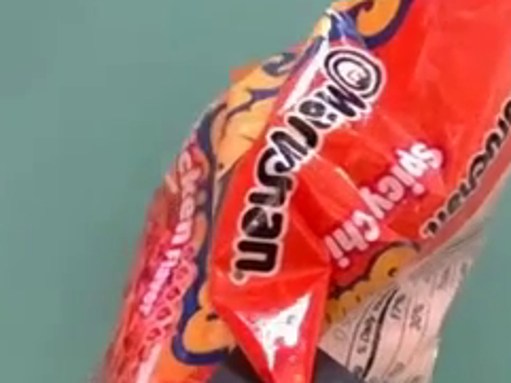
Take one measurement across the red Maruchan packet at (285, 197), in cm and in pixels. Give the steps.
Real size: about 5.4 cm
Edge pixels: (179, 154), (465, 270)
Size in pixels = sqrt((465 - 179)^2 + (270 - 154)^2) = 309 px
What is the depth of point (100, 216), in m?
0.22
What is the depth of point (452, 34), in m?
0.11
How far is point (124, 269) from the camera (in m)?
0.21
